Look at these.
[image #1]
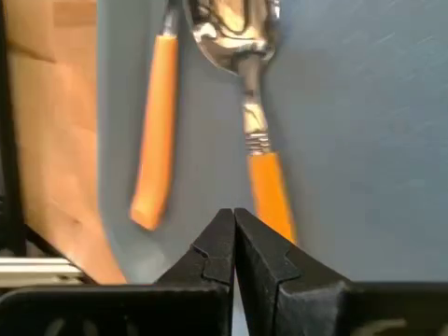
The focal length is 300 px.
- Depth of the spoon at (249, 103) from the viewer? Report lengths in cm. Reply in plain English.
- Looks like 13.9 centimetres.
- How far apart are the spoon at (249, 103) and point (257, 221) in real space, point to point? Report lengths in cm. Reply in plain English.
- Around 6.5 centimetres, point to point.
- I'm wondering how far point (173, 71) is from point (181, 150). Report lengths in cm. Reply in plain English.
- Roughly 4.4 centimetres.
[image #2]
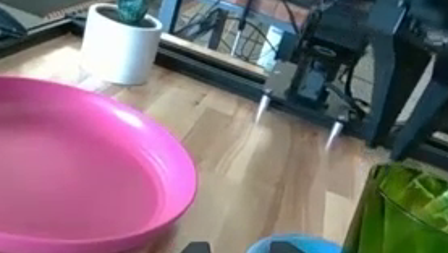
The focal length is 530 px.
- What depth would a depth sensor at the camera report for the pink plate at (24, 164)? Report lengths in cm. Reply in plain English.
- It's 42.5 centimetres away.
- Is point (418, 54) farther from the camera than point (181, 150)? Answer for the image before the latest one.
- No.
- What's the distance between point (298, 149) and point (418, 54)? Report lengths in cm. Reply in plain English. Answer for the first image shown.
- roughly 5.4 centimetres
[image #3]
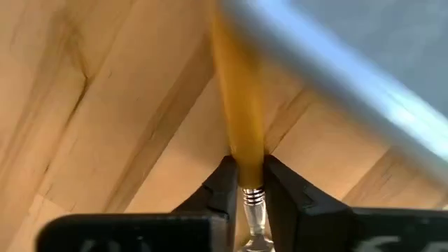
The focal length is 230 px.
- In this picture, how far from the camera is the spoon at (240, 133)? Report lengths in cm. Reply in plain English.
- About 9.4 centimetres from the camera.
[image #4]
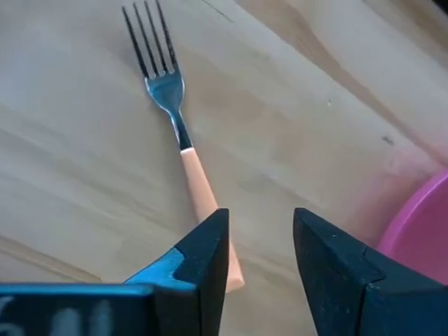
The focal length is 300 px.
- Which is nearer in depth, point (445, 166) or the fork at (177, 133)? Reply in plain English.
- The fork at (177, 133) is closer to the camera.
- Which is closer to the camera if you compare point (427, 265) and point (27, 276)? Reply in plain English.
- Point (27, 276) is in front.
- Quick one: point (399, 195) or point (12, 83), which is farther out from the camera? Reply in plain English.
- Point (399, 195).
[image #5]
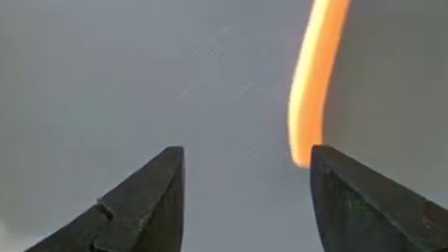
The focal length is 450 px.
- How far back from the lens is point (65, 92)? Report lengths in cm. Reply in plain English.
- Roughly 20.9 centimetres.
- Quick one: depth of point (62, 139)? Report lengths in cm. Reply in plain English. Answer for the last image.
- Depth: 22.1 centimetres.
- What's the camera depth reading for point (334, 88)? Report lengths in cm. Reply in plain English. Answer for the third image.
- I'd say 9.4 centimetres.
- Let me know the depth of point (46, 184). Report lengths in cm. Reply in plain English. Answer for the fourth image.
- 20.3 centimetres from the camera.
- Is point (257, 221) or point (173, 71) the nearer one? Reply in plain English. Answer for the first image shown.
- Pretty sure it's point (257, 221).
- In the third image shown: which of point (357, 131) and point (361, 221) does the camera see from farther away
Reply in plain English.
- That's point (357, 131).
